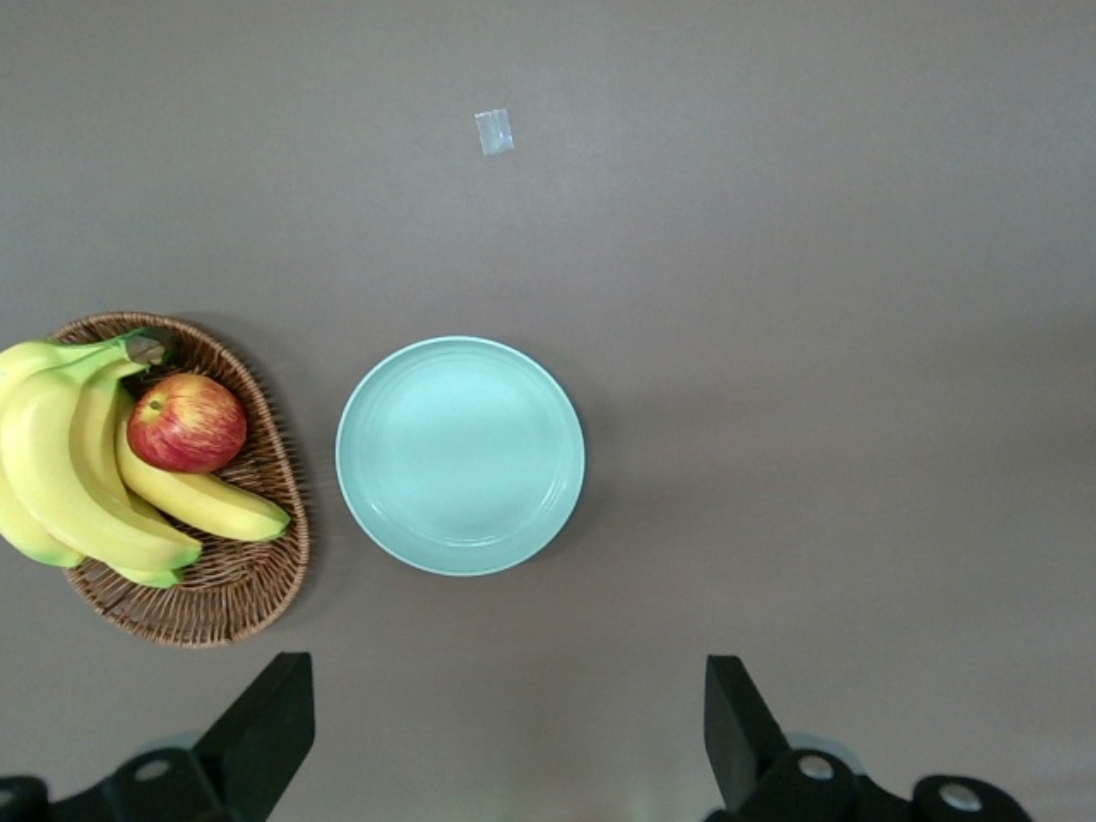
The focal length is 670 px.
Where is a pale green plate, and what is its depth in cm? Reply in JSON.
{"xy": [459, 454], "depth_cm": 55.1}
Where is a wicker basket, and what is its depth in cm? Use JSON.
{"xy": [223, 600], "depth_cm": 56.7}
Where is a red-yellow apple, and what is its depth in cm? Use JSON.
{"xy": [185, 423], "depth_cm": 46.6}
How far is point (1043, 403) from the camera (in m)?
0.554
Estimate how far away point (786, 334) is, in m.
0.538
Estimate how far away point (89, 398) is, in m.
0.465
